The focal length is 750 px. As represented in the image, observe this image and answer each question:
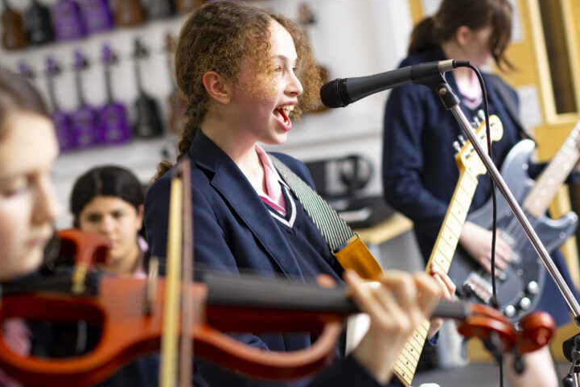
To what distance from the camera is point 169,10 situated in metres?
4.66

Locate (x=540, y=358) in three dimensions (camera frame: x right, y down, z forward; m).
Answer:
(0.74, 0.49, 2.19)

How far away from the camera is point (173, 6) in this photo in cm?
469

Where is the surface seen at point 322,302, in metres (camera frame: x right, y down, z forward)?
(0.04, 0.13, 0.86)

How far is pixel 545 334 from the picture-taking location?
0.96m

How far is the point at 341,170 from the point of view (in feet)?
13.9

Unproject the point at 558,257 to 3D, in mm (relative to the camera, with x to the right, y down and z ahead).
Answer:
(875, 207, 2413)

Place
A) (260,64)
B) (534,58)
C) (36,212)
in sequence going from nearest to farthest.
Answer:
(36,212)
(260,64)
(534,58)

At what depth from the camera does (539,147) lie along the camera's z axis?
3763 mm

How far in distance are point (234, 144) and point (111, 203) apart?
3.33 ft

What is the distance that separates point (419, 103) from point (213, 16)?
1.12 m

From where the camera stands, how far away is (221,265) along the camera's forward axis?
54.6 inches

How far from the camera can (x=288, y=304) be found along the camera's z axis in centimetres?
87

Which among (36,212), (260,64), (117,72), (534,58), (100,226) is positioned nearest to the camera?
(36,212)

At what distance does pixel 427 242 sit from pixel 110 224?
1083mm

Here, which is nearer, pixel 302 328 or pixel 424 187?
pixel 302 328

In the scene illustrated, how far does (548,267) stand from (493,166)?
9.2 inches

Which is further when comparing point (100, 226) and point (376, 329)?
point (100, 226)

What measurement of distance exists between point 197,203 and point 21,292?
0.61m

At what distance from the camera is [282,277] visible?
1.48 meters

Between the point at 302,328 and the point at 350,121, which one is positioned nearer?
the point at 302,328

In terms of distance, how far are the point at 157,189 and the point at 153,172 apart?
3.48 meters

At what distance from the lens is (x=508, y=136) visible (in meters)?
2.47
